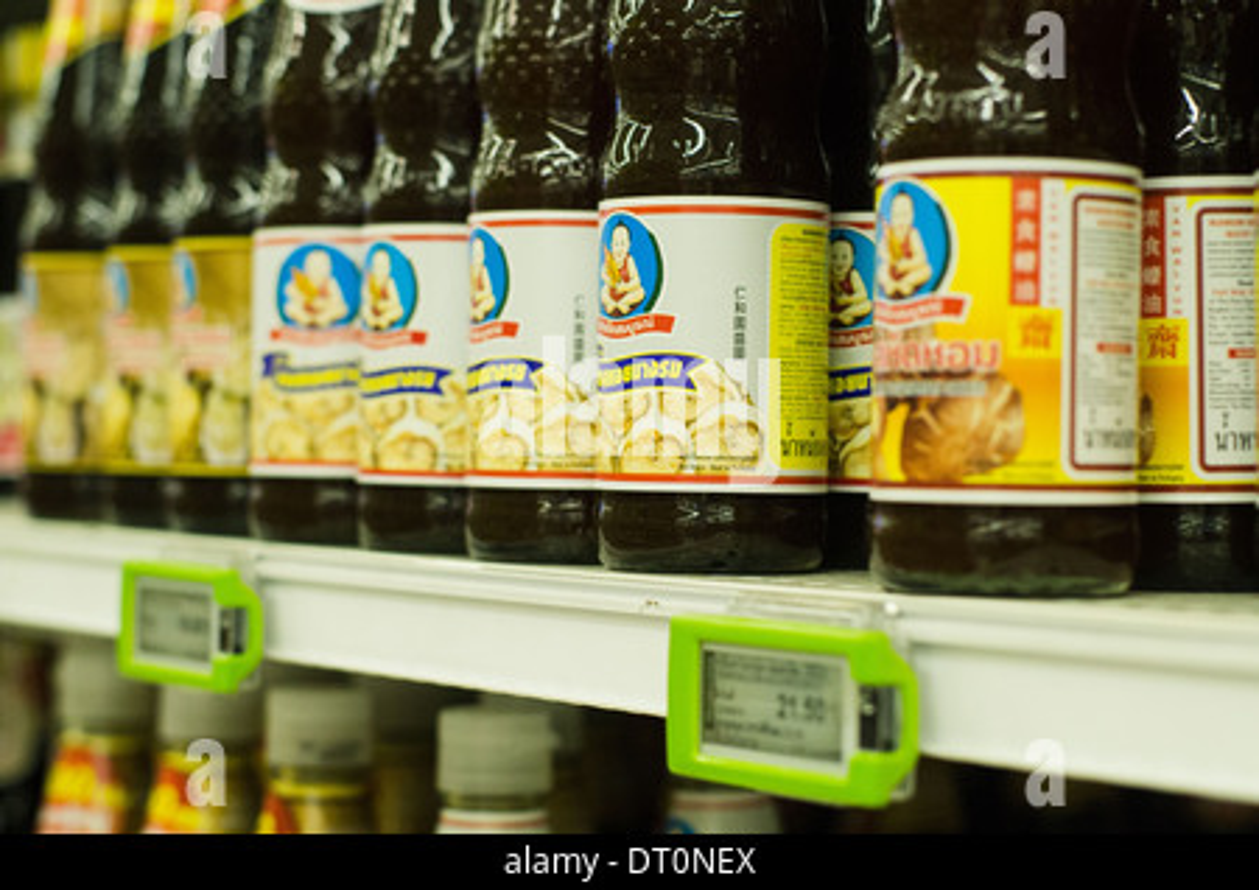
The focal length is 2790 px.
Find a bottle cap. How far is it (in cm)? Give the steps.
Location: (493, 751)
Edges: (437, 748), (552, 754)
Apparent size = sqrt((552 - 437)**2 + (754 - 748)**2) = 115 px
Physical size ~ 3.9 cm
Depth = focal length * physical size / apparent size = 2790 * 3.9 / 115 = 94.6 cm
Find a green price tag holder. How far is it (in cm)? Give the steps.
Location: (793, 709)
Edges: (670, 678), (916, 740)
Apparent size = sqrt((916 - 670)**2 + (740 - 678)**2) = 254 px
Physical size ~ 6.8 cm
Depth = focal length * physical size / apparent size = 2790 * 6.8 / 254 = 74.7 cm
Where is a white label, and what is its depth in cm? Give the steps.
Location: (714, 345)
Edges: (712, 200), (714, 488)
Apparent size = sqrt((714 - 712)**2 + (488 - 200)**2) = 288 px
Physical size ~ 8.7 cm
Depth = focal length * physical size / apparent size = 2790 * 8.7 / 288 = 84.3 cm
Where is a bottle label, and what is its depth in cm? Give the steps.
Location: (1008, 331)
Edges: (1003, 502), (1014, 160)
Apparent size = sqrt((1014 - 1003)**2 + (502 - 160)**2) = 342 px
Physical size ~ 9.3 cm
Depth = focal length * physical size / apparent size = 2790 * 9.3 / 342 = 75.9 cm
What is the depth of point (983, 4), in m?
0.78
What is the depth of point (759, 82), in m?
0.87
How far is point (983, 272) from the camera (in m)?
0.76
